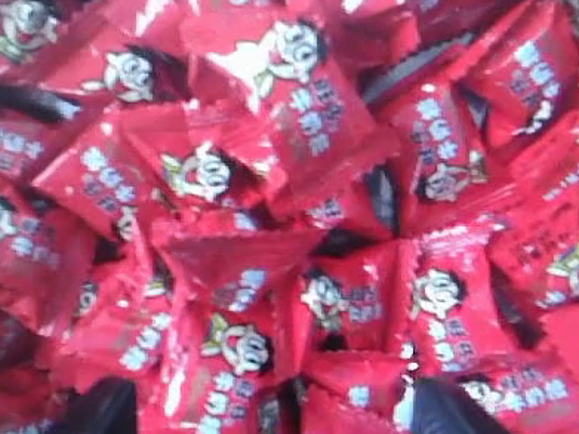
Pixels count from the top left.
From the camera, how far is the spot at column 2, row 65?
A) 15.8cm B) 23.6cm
A)
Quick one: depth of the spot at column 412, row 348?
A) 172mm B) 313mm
A)
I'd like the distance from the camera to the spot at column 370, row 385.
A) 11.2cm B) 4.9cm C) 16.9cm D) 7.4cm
C)
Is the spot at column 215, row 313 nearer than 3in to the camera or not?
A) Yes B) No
B)
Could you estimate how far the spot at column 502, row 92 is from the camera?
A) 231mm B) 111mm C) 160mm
C)
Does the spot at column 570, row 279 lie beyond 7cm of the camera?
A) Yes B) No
A)
